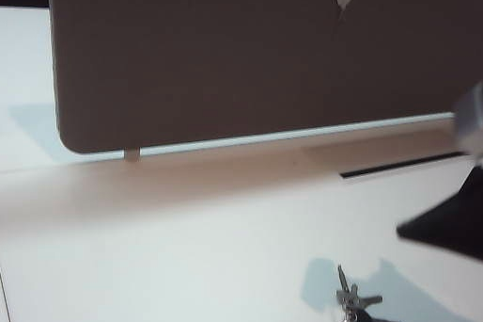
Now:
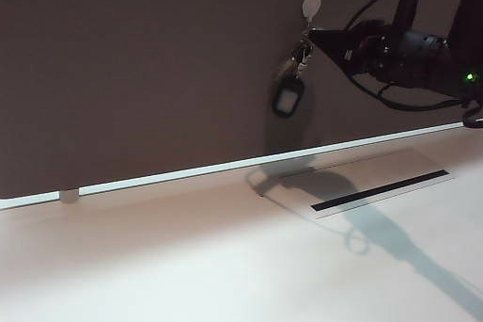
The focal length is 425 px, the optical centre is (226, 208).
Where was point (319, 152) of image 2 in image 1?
[350, 130]
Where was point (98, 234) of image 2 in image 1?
[156, 186]
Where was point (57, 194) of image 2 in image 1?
[122, 153]
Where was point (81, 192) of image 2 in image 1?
[142, 153]
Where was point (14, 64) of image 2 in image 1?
[99, 41]
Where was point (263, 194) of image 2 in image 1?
[297, 162]
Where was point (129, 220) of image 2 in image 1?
[181, 177]
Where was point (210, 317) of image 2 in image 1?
[247, 254]
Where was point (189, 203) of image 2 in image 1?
[231, 167]
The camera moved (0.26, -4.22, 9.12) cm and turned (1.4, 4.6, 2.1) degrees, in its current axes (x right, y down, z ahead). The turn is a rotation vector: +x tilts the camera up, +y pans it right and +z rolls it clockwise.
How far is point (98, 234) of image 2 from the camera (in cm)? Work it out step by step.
In image 1: (156, 186)
Lens distortion: small
With the camera's turn undone = (156, 186) rotated by (-1.4, -4.6, -2.1) degrees = (120, 199)
Parallax in y = 199 - 234 = -35 px
Pixels from centre = 199 - 208 = -9 px
Depth = (focal length × move down - pixels from centre × move ahead) / parallax = (425 × (-4.22) - (-9) × 9.12) / (-35) = (-1793.5 - (-82.08)) / (-35) = -1711.42 / (-35) = 48.9 cm
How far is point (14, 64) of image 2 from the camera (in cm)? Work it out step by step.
In image 1: (99, 41)
Lens distortion: small
With the camera's turn undone = (99, 41) rotated by (-1.4, -4.6, -2.1) degrees = (56, 54)
Parallax in x = 56 - 14 = 42 px
Pixels from centre = 56 - 226 = -170 px
Depth = (focal length × move right - pixels from centre × move ahead) / parallax = (425 × 0.26 - (-170) × 9.12) / 42 = (110.5 - (-1550.4)) / 42 = 1660.9 / 42 = 39.5 cm
